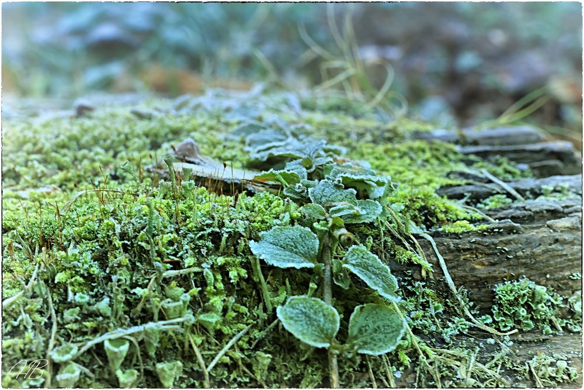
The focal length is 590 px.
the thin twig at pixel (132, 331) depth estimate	6.4 inches.
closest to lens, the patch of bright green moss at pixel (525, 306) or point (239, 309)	Point (239, 309).
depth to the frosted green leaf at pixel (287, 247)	7.2 inches.
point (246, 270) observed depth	7.3 inches.
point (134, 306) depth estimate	6.8 inches.
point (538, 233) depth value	8.7 inches.
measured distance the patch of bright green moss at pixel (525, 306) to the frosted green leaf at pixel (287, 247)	3.5 inches.
